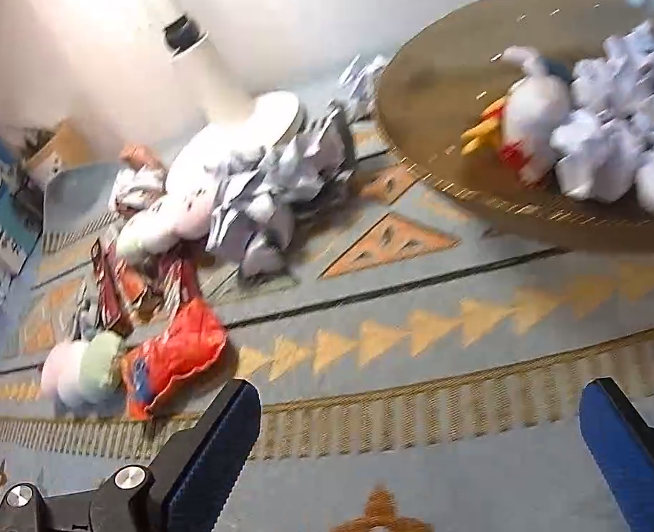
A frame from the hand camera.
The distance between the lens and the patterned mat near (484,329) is 0.201 m.
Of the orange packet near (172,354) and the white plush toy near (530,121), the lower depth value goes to the white plush toy.
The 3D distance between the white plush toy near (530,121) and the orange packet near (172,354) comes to 0.245 m.
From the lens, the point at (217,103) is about 0.426 m away.
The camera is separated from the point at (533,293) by 0.199 m.
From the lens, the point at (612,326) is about 0.168 m away.
